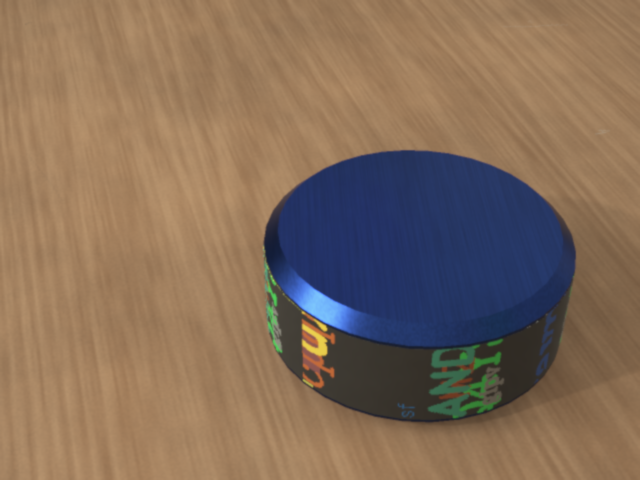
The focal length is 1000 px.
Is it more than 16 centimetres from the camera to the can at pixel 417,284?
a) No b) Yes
b
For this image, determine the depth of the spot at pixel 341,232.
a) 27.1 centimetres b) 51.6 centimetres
a
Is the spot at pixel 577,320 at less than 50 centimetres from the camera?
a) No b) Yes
b
